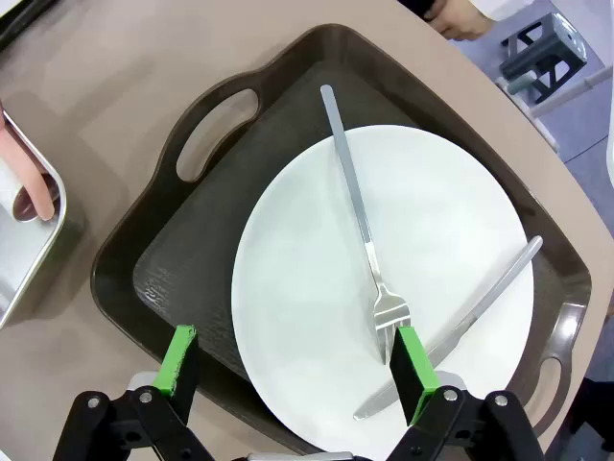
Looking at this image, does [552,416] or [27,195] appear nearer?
[27,195]

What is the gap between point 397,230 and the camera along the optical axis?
25.8 centimetres

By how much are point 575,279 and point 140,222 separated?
417 millimetres

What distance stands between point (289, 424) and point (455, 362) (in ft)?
0.47

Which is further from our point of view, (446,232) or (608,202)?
(608,202)

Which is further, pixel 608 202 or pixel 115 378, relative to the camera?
pixel 608 202

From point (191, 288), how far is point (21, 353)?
0.16 m

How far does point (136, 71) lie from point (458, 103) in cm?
28.8

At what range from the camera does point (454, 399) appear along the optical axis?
8.7 cm

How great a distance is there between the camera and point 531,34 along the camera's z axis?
1.35 metres

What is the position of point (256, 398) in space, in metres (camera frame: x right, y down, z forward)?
(-0.037, 0.114, 0.227)

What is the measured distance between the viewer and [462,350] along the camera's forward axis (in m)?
0.26

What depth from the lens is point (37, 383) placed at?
0.640 ft

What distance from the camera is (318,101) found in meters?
0.26

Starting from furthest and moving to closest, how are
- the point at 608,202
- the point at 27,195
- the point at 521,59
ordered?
the point at 608,202
the point at 521,59
the point at 27,195

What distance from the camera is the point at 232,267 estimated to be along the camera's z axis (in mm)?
238

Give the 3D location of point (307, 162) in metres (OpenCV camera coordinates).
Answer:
(-0.001, -0.051, 0.235)

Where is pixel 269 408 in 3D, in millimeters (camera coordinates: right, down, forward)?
(-28, 122, 226)

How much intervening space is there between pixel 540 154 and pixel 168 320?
0.39 metres

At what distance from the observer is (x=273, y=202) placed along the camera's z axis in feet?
0.74

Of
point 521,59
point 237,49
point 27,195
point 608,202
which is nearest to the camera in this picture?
point 27,195

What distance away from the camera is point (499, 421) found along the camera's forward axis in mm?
76

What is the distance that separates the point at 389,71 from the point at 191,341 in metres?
0.25
